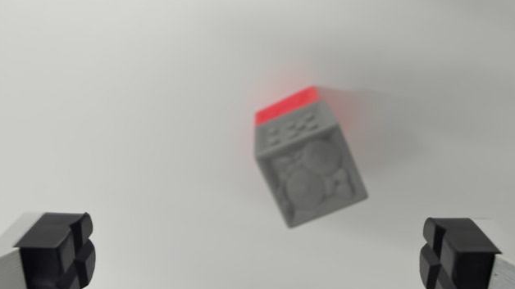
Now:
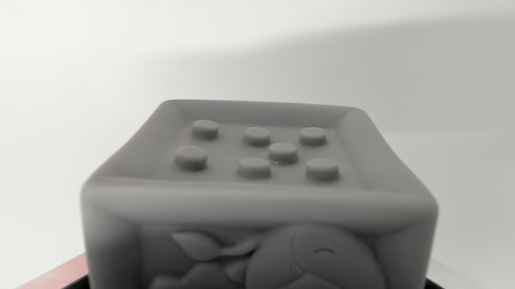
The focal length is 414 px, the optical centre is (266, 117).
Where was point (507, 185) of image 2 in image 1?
out of view
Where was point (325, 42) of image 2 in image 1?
[363, 236]
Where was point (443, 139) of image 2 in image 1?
out of view
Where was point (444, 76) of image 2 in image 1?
[413, 273]
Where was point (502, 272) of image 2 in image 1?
out of view
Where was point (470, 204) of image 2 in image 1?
out of view
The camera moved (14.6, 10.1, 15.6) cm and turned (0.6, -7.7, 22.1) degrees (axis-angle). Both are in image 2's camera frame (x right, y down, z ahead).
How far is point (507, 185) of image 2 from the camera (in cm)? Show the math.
Match in image 1: out of view, so can't triangulate
Depth ≈ 23.6 cm
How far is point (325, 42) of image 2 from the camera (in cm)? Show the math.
Match in image 1: (363, 236)
Lens distortion: small
Without the rotation = (363, 236) rotated by (-0.6, 7.7, -22.1) degrees = (464, 188)
Disparity in y = 188 − 42 = 146 px
Pixels from centre = 188 − 117 = 71 px
Depth = (focal length × move down − pixels from centre × move ahead) / disparity = (414 × 10.1 − 71 × 15.6) / 146 = (4181.4 − 1107.6) / 146 = 3073.8 / 146 = 21.1 cm
